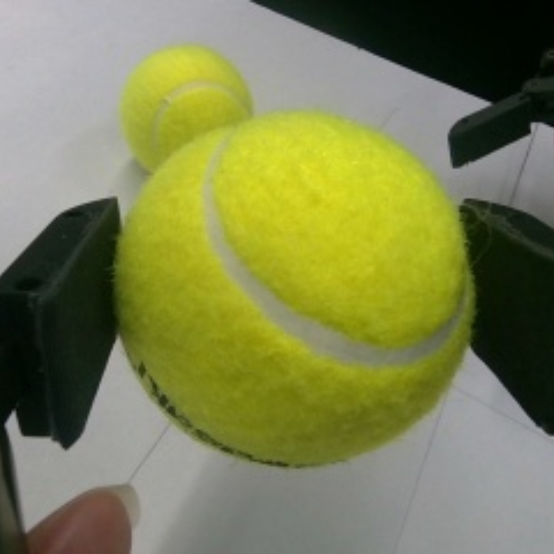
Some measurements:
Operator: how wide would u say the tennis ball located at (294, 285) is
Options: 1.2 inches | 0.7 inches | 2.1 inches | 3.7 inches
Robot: 2.1 inches
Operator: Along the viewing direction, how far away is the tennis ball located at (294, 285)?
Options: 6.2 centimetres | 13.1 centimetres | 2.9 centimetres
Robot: 6.2 centimetres
